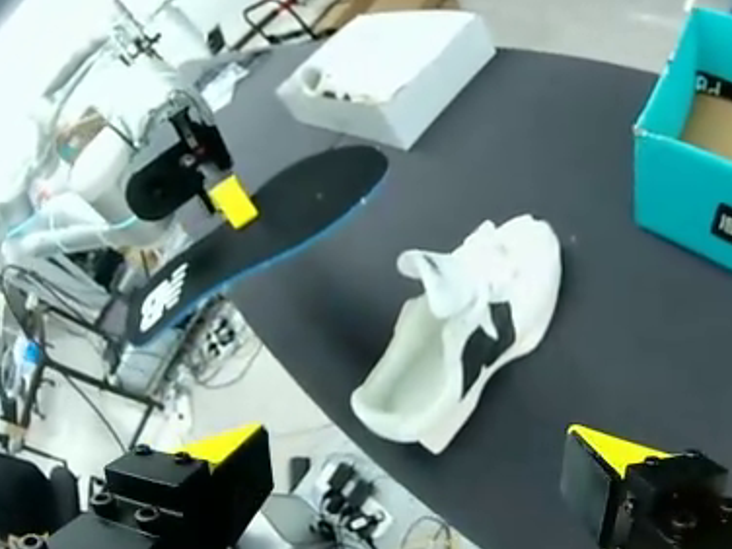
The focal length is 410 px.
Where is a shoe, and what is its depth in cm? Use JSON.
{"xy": [483, 310], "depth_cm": 39.3}
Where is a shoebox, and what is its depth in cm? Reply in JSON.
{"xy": [384, 76], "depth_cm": 73.6}
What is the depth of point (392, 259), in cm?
57.9
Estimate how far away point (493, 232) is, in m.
0.44
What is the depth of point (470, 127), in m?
0.64
